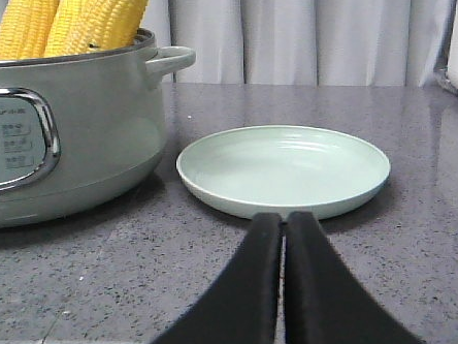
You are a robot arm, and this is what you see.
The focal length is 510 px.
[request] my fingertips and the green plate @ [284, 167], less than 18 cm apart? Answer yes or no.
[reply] No
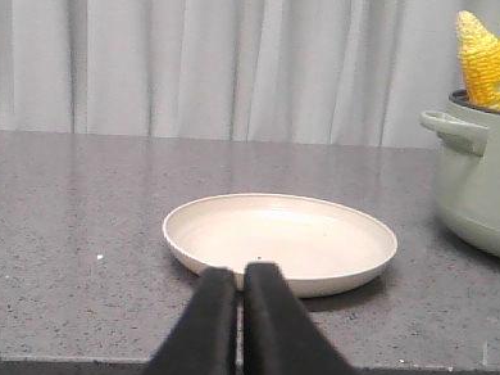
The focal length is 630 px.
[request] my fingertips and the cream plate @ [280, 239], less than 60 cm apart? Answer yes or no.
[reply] Yes
